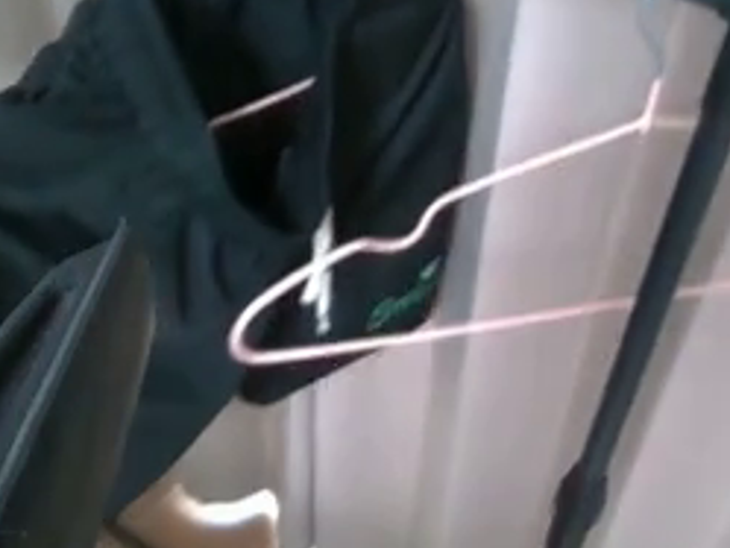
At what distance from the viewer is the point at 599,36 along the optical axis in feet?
2.400

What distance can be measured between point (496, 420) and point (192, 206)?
56.3 centimetres

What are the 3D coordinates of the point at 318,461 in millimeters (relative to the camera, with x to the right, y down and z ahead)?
(-63, 267, 1343)

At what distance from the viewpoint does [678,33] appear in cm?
68.4

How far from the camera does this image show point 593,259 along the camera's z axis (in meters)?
0.867

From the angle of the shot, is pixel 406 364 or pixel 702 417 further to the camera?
pixel 406 364

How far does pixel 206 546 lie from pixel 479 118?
0.954m

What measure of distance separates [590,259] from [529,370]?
7.36 inches

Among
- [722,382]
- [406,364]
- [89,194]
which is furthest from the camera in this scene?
[406,364]

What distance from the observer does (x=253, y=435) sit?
4.766 ft

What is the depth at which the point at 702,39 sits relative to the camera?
26.41 inches

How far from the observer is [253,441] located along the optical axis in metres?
1.464

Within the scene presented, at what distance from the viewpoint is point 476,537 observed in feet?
4.137

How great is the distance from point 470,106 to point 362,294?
0.177m

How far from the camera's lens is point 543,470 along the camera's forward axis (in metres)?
1.095

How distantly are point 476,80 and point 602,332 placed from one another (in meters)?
0.276

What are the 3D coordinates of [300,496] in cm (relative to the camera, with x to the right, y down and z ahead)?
(-9.2, 33.2, 140.7)

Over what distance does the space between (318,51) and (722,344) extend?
0.442 meters

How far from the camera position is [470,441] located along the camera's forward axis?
114.1 cm

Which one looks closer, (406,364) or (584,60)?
(584,60)

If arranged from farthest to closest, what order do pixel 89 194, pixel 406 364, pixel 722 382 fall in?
pixel 406 364 > pixel 722 382 > pixel 89 194

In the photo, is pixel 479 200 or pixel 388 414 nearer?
pixel 479 200

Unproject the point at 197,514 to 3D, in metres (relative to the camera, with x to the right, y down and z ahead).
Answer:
(-0.271, 0.398, 1.571)
